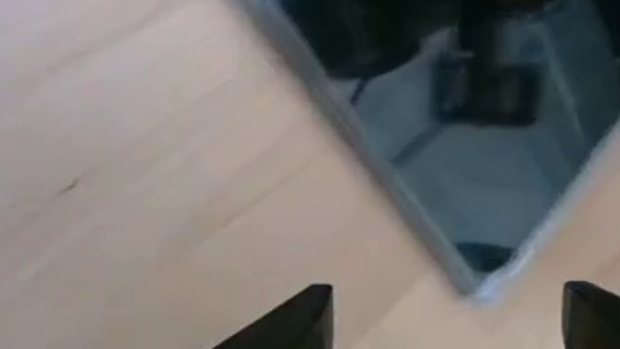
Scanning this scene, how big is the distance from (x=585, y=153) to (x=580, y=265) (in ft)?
0.133

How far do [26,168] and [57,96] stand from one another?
0.016m

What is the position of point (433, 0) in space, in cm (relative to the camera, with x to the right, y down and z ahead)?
(3.7, -5.2, 17.7)

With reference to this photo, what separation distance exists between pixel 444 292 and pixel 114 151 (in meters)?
0.101

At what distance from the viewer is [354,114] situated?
164 mm

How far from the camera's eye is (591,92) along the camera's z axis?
0.679 feet

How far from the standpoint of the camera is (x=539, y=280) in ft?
0.638

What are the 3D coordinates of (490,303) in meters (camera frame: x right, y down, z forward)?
(0.058, 0.042, 0.184)

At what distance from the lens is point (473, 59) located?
183 mm

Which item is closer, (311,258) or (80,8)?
(80,8)

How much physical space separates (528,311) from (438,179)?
5.9 cm

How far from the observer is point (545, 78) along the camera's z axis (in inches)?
7.74

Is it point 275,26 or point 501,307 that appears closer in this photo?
point 275,26

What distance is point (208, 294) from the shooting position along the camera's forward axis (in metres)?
0.145

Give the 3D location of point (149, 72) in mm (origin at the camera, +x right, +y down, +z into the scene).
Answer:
(-36, -23, 141)

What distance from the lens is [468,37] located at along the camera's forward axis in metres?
0.182

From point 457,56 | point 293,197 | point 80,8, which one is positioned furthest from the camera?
point 457,56

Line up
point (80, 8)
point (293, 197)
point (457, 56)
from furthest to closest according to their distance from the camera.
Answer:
point (457, 56), point (293, 197), point (80, 8)

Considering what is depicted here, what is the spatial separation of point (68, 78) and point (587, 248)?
17.4cm

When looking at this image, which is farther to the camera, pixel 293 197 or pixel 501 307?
pixel 501 307

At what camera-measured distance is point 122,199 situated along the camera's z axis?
0.137m

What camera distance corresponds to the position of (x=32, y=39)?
0.131 m

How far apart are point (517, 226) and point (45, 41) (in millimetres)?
143
